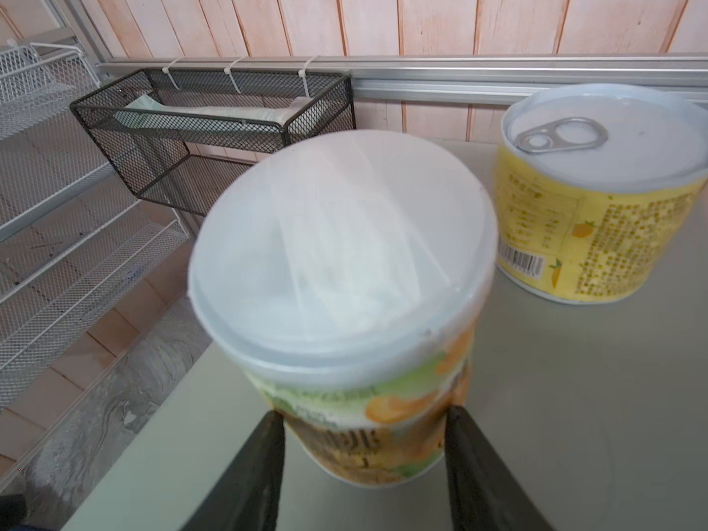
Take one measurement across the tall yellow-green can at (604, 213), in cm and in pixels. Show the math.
True size ≈ 9.3 cm
Edge pixels: (593, 303), (621, 85)
Size in the image = √((621 - 593)² + (303 - 85)²) = 220 px
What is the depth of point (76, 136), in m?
0.534
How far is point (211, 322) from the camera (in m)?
0.063
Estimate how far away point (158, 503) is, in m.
0.121
